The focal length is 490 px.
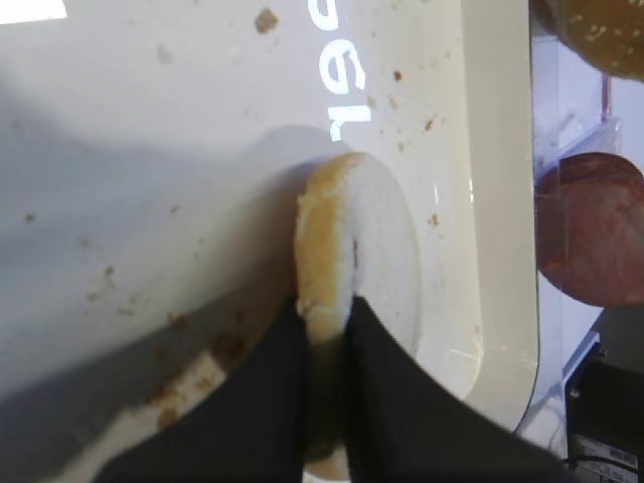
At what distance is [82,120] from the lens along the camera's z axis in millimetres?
102

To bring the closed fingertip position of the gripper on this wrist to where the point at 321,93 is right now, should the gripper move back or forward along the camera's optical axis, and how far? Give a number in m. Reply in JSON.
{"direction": "forward", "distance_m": 0.028}

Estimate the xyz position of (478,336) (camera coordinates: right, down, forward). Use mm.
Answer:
(77, 59, 246)

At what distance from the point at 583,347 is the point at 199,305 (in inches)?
17.75

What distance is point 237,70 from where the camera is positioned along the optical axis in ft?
0.416

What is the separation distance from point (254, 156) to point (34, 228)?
0.055 m

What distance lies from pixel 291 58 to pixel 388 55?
0.045m

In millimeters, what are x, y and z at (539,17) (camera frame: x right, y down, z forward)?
(87, -81, 200)

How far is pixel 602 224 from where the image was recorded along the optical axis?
8.70 inches

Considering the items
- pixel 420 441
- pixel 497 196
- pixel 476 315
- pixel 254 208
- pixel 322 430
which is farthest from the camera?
pixel 476 315

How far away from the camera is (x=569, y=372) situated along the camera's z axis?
0.444 m

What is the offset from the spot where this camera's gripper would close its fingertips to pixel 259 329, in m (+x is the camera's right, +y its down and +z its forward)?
(-0.019, 0.004, 0.021)

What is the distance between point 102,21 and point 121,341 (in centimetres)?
7.0

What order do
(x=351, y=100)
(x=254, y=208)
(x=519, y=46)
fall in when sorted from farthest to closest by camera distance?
1. (x=519, y=46)
2. (x=351, y=100)
3. (x=254, y=208)

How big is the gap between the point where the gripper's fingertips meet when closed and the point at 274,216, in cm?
3.8

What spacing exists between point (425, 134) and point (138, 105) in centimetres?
11.5

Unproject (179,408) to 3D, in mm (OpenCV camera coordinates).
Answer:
(-37, 48, 126)

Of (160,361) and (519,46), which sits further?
(519,46)

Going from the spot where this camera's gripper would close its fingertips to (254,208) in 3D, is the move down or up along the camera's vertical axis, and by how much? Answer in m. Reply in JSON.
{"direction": "up", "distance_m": 0.031}

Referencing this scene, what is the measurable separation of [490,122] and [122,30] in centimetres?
15.5

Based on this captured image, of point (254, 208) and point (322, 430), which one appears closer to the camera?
point (322, 430)

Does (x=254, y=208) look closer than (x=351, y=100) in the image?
Yes

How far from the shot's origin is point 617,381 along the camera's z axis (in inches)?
17.43

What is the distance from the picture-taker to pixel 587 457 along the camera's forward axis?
40.3 centimetres

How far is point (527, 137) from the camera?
207mm

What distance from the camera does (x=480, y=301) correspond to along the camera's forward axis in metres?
0.242

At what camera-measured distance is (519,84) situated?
201 millimetres
